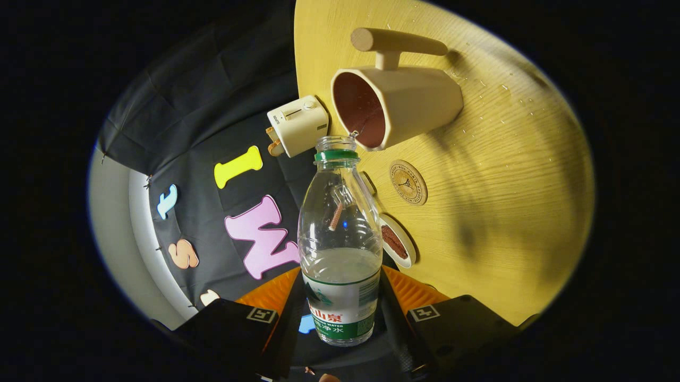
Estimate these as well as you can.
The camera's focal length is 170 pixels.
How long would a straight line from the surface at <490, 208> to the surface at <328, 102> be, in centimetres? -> Measured in 3D, the distance from the surface at <490, 208> to the surface at <328, 102> is 45.1 cm.
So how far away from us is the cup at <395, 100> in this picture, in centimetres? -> The range from the camera to the cup at <395, 100> is 8.9 cm.
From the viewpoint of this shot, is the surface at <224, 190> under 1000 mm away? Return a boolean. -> true
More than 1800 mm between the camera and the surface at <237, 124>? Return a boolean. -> false
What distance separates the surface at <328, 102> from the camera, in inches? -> Looking through the camera, the surface at <328, 102> is about 15.7 in away.
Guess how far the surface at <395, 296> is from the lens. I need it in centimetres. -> The depth of the surface at <395, 296> is 8.9 cm.
